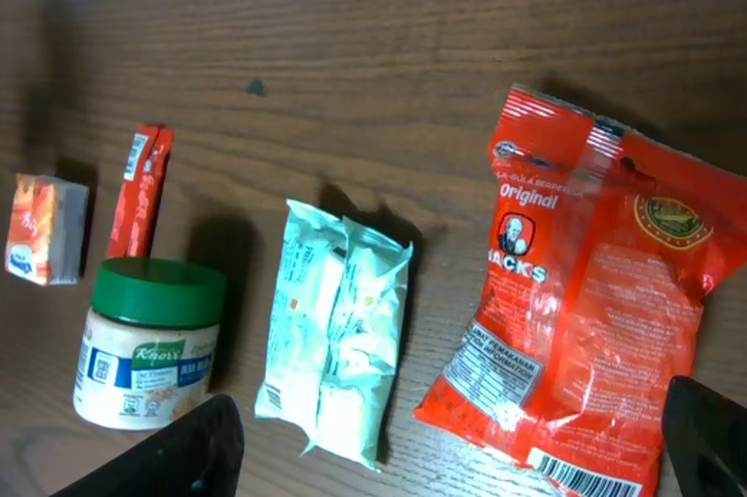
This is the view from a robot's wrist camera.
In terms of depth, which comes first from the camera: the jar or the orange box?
jar
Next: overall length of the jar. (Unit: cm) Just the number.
9.4
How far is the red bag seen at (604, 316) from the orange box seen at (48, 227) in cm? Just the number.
37.2
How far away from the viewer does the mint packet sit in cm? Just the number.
23.4
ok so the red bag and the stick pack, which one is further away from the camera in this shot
stick pack
